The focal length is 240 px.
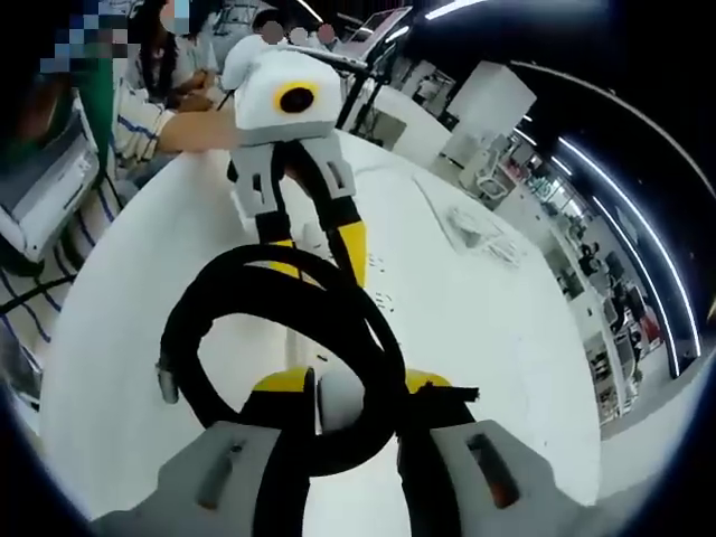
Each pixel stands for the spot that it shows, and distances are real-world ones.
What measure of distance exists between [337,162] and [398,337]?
0.179 m

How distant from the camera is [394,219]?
37.1cm

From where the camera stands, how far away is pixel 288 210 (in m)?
0.282

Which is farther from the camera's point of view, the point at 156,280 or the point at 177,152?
the point at 177,152

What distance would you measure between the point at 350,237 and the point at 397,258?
0.150 meters

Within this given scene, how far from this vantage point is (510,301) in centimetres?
39.9

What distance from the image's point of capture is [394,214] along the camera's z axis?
0.382m

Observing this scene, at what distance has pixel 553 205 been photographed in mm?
2792

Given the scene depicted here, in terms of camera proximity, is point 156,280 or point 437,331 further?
point 437,331

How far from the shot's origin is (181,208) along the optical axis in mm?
211

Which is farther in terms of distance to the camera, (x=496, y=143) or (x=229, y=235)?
(x=496, y=143)

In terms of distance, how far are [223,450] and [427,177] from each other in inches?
26.03

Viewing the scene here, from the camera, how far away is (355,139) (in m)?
0.542

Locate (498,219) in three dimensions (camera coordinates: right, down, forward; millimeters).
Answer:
(494, -166, 699)

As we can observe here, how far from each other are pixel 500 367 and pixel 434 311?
144 millimetres

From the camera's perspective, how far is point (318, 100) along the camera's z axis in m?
0.134

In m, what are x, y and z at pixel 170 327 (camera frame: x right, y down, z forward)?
(-0.077, 0.025, 0.074)
